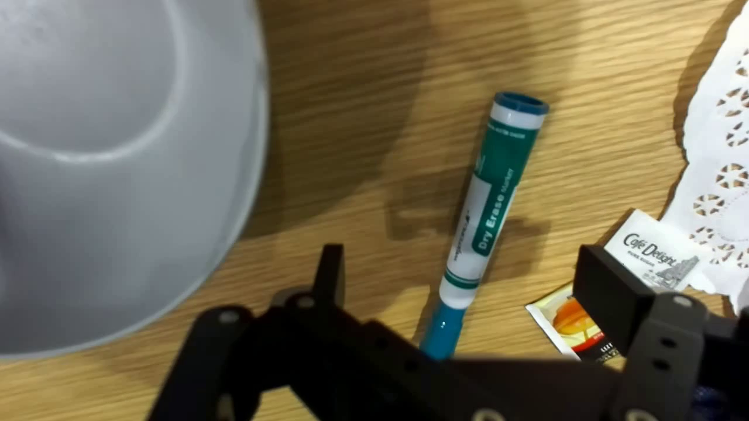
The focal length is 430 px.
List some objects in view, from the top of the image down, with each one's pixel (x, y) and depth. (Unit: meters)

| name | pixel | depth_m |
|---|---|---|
| gray plate | [133, 133] | 0.159 |
| white paper doily | [710, 202] | 0.198 |
| condiment packet | [662, 256] | 0.209 |
| condiment packet | [570, 329] | 0.229 |

